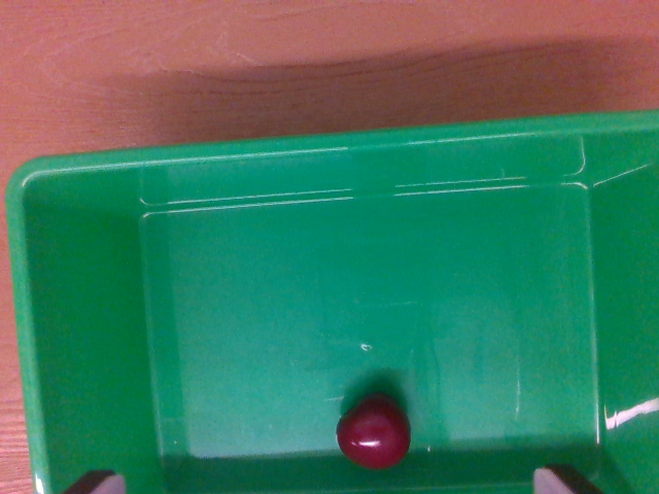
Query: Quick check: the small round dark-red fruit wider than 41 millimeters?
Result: yes
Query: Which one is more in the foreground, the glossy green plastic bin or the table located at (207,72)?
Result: the glossy green plastic bin
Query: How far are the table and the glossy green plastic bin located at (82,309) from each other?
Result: ~198 millimeters
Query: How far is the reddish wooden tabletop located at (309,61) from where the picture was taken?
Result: ~472 millimeters
